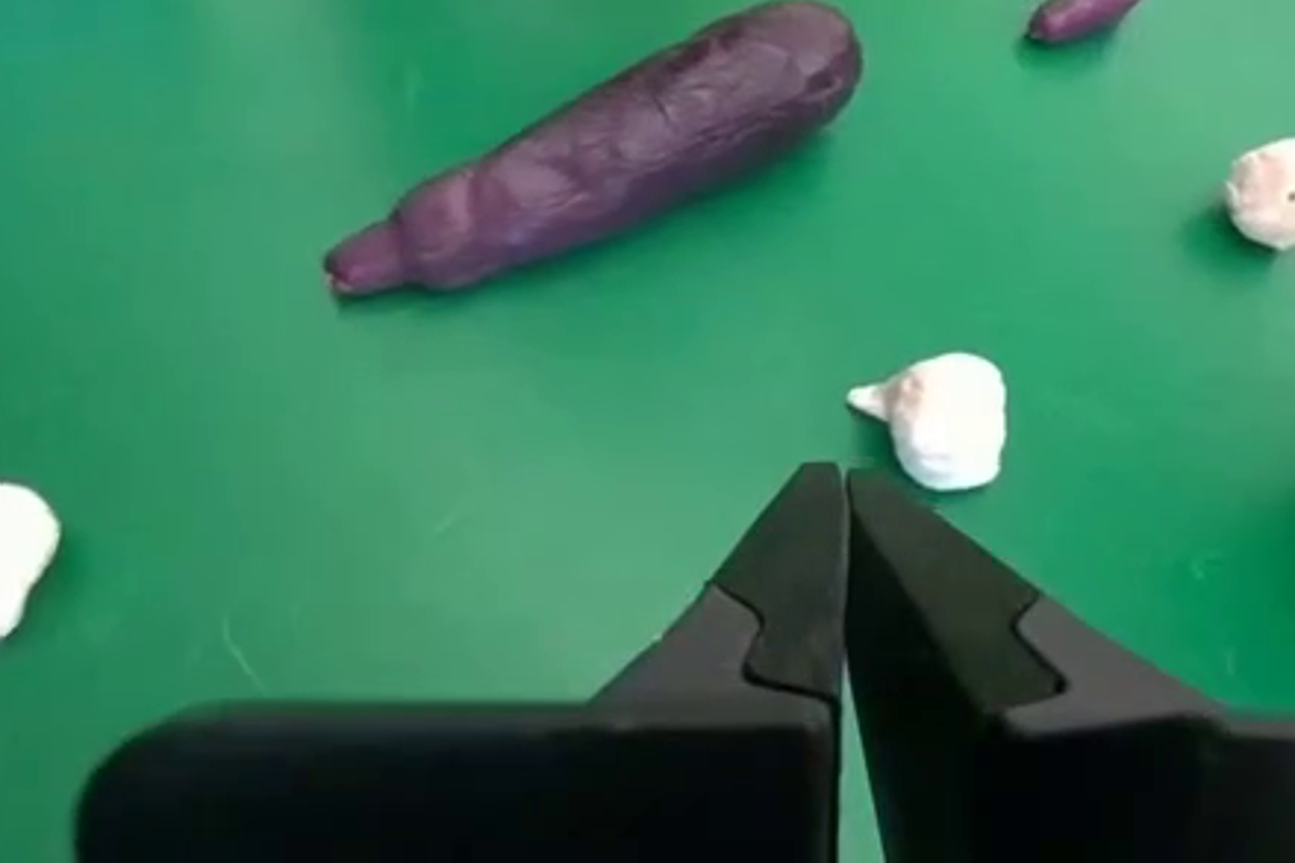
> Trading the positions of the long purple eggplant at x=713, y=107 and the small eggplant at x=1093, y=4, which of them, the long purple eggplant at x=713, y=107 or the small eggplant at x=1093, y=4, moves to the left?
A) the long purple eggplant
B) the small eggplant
B)
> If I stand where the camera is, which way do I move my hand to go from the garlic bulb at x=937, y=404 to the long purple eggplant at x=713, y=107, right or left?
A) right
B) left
B)
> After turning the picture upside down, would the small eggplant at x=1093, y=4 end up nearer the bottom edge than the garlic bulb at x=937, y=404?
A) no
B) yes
B)
